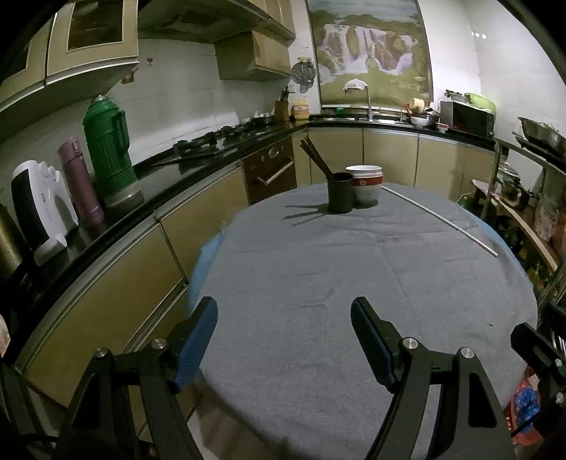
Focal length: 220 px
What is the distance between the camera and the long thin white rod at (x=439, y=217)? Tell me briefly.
52.3 cm from the camera.

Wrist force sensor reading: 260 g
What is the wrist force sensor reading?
260 g.

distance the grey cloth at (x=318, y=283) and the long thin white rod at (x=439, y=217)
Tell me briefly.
Close to 44.8 cm.

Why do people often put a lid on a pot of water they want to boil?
A lid keeps the heat in, so the water boils sooner.

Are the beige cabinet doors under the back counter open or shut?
The beige cabinet doors under the back counter are shut.

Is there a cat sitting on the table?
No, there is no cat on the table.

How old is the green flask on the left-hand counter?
Can't tell its age from a photo.

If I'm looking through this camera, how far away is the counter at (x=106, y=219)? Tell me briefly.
About 39.2 cm.

